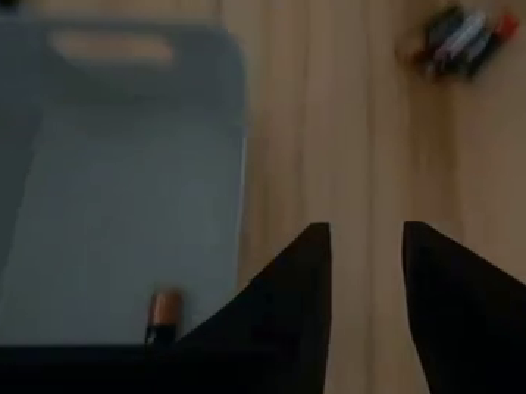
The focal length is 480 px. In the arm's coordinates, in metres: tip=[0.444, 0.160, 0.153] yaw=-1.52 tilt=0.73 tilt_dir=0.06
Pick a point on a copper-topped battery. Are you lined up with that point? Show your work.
Copper-topped battery: at (159, 318)
Spot straight below the gripper: (349, 304)
Error right in the picture: about -0.093 m
Error up in the picture: about -0.007 m
Picture right, in the arm's axes = (cos(yaw), sin(yaw)) = (cos(-1.52), sin(-1.52)) = (0.051, -0.999)
Picture up, in the arm's axes = (-sin(yaw), cos(yaw)) = (0.999, 0.051)
Move = error right * picture right + error up * picture up = -0.093 * (0.051, -0.999) + (-0.007) * (0.999, 0.051) = (-0.012, 0.093) m
New position = tip + move = (0.444, 0.160) + (-0.012, 0.093) = (0.432, 0.253) m
Length of the move = sqrt((-0.012)^2 + 0.093^2) = 0.094 m
Lined up (within 0.02 m)? 0.094 >= 0.02, so no
